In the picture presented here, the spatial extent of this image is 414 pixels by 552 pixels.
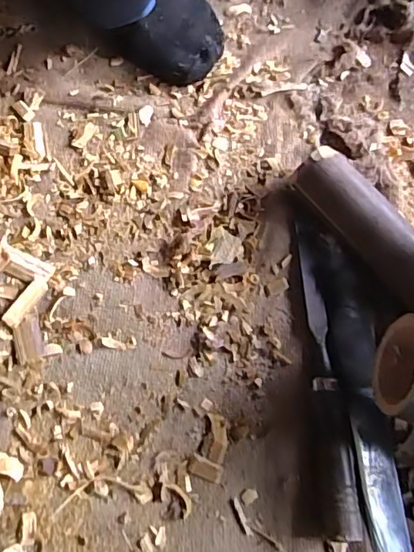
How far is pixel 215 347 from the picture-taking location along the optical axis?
42.4 cm

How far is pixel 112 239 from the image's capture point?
44.6 cm

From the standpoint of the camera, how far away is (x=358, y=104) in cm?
51.9

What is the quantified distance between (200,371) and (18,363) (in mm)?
149

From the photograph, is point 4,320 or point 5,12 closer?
point 4,320

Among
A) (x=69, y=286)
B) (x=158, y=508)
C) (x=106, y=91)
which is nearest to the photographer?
(x=158, y=508)

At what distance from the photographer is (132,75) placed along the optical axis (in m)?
0.50

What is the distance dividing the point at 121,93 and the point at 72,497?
1.213 feet

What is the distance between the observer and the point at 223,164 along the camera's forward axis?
48.1 centimetres

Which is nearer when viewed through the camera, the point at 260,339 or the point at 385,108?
the point at 260,339

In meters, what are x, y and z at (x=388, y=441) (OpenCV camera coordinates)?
(0.140, 0.127, 0.419)

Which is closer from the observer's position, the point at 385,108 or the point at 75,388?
the point at 75,388

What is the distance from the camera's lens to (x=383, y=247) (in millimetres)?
428

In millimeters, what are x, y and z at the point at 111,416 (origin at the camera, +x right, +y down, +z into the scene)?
(-77, 111, 405)

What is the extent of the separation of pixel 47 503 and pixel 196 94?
0.39 meters

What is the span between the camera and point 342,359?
0.42m

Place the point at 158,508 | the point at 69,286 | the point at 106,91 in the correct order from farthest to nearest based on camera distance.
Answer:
the point at 106,91 → the point at 69,286 → the point at 158,508

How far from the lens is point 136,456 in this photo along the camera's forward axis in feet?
1.30

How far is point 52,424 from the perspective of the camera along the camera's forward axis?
39.7cm

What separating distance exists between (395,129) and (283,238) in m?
0.18

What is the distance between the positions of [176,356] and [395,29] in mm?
420

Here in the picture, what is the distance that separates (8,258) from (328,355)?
282mm

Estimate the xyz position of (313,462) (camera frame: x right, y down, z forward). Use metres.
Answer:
(0.078, 0.137, 0.395)
